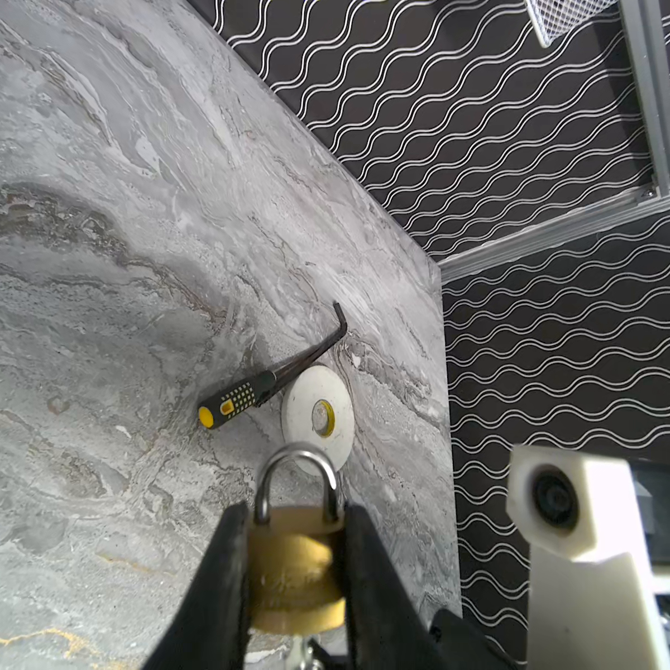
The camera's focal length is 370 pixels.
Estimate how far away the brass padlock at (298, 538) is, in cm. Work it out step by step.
Actual size ~ 1.9 cm
Edges: (248, 540), (342, 538)
Apparent size = sqrt((342 - 248)**2 + (540 - 538)**2) = 94 px
Depth = focal length * actual size / apparent size = 370 * 1.9 / 94 = 7.5 cm
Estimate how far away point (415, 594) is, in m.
0.510
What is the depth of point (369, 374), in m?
0.556
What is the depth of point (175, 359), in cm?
34.2
